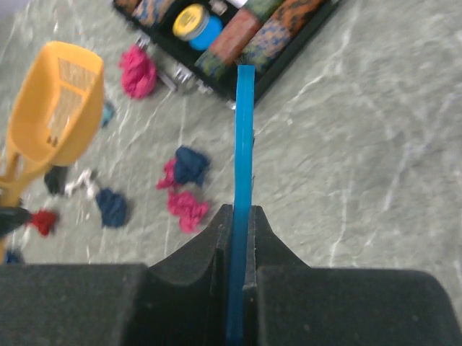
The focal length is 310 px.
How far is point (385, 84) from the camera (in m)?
0.378
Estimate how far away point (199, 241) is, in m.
0.097
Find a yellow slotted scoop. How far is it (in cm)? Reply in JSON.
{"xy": [53, 125], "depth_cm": 30.8}
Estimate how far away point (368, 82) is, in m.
0.384
